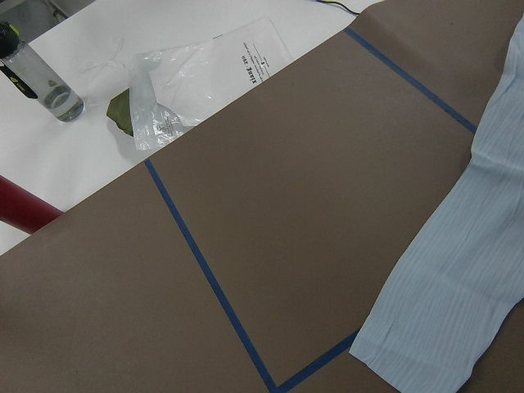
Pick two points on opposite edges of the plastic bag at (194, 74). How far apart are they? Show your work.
Actual size ≈ 35.6 cm
Edges: (131, 111), (274, 28)
Size in the image = sqrt((274 - 131)^2 + (111 - 28)^2) = 165 px
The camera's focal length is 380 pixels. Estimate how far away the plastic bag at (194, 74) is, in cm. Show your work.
Depth = focal length * actual size / size in the image = 380 * 35.6 / 165 = 82.0 cm
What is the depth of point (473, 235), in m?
0.448
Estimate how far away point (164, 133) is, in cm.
70.7
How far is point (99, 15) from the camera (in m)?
1.006
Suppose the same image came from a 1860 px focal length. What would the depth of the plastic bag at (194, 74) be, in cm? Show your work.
Depth = focal length * actual size / size in the image = 1860 * 35.6 / 165 = 401.3 cm
